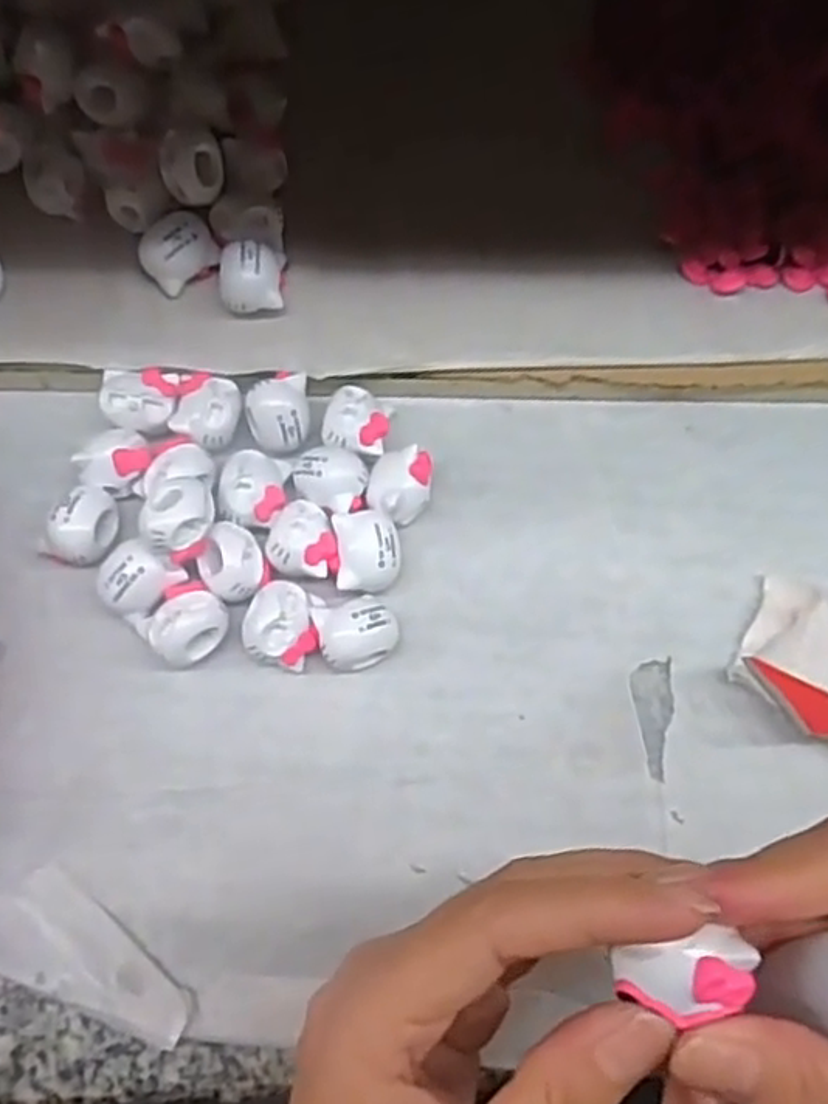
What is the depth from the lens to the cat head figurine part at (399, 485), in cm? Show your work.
Opposite edges: (402, 449), (402, 527)
Physical span across the line of sight ≈ 2.6 cm
Apparent span = 527 - 449 = 78 px
Focal length ≈ 950 px
Depth = focal length * physical span / apparent span = 950 * 2.6 / 78 = 31.7 cm
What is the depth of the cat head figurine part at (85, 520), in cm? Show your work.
Opposite edges: (81, 484), (81, 566)
Physical span across the line of sight ≈ 2.7 cm
Apparent span = 566 - 484 = 82 px
Depth = focal length * physical span / apparent span = 950 * 2.7 / 82 = 31.3 cm
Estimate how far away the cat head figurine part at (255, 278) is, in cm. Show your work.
Opposite edges: (251, 239), (251, 315)
Physical span across the line of sight ≈ 2.6 cm
Apparent span = 315 - 239 = 76 px
Depth = focal length * physical span / apparent span = 950 * 2.6 / 76 = 32.5 cm
